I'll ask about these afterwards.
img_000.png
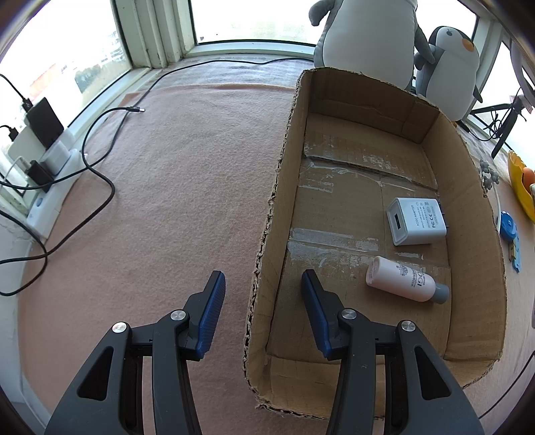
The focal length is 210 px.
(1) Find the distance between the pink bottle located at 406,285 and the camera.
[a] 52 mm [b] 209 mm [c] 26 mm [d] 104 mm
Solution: d
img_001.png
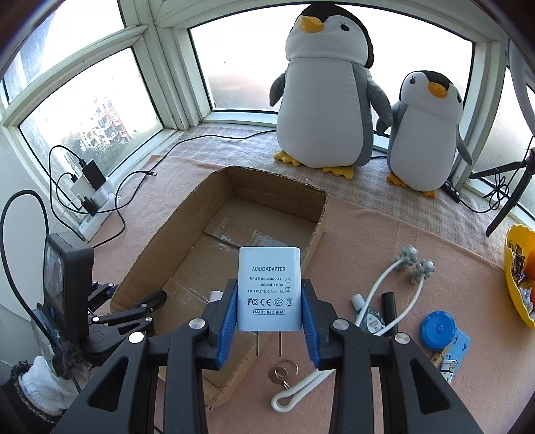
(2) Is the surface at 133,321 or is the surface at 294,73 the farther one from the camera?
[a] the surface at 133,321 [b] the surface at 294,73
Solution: b
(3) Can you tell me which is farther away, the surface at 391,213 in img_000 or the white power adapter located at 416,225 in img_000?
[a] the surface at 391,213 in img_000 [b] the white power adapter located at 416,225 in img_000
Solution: a
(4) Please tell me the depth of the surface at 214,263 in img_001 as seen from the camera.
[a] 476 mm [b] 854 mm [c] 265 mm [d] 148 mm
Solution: c
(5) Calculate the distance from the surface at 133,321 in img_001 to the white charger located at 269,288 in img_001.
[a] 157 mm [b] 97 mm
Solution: a
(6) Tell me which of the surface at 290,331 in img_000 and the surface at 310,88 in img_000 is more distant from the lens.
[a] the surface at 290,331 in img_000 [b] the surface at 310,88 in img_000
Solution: b
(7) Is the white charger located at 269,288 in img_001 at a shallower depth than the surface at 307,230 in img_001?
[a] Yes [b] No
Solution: a
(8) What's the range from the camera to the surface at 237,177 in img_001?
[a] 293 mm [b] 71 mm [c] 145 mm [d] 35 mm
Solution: a
